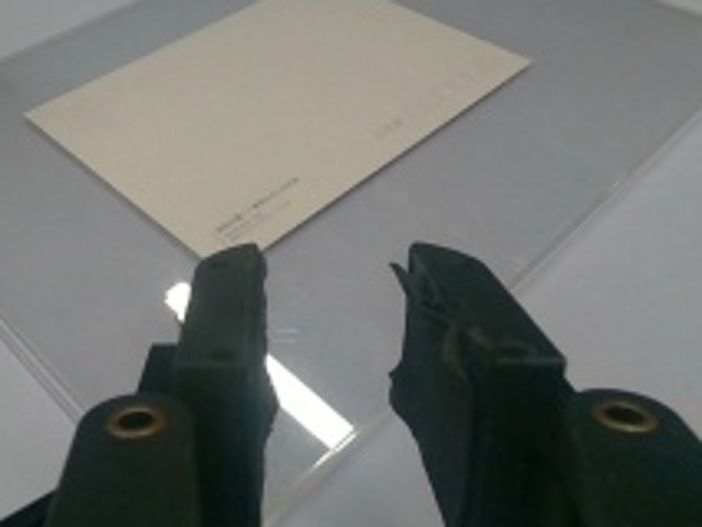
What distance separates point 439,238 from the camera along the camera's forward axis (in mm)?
256

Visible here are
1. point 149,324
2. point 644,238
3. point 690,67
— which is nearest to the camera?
point 149,324

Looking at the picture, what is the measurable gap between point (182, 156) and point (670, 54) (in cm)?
23.2

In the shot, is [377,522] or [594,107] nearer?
[377,522]

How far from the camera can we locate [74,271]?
0.766 ft

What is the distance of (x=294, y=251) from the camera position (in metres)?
0.25

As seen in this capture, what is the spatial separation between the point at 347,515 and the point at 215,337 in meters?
0.12

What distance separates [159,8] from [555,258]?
0.23m

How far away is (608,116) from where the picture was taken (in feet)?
1.02

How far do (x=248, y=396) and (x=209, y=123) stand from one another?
23.3cm

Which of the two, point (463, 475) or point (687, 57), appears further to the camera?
point (687, 57)

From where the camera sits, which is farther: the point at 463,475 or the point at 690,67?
the point at 690,67

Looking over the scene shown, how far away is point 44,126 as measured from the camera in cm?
28.5

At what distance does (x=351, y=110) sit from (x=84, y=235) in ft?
0.41

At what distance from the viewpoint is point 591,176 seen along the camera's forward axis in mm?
285

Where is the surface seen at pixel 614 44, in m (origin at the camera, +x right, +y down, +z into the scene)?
(0.123, -0.103, 0.351)

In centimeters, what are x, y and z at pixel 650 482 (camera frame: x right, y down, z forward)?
(2.5, 1.9, 6.4)

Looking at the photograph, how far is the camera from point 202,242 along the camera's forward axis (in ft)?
0.81

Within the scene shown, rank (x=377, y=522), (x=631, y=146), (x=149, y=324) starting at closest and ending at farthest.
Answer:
1. (x=377, y=522)
2. (x=149, y=324)
3. (x=631, y=146)

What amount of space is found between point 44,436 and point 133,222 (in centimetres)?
8.7

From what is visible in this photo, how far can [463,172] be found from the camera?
0.28m

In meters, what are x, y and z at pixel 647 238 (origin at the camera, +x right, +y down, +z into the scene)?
(0.103, -0.009, 0.263)

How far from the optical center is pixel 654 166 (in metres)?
0.29
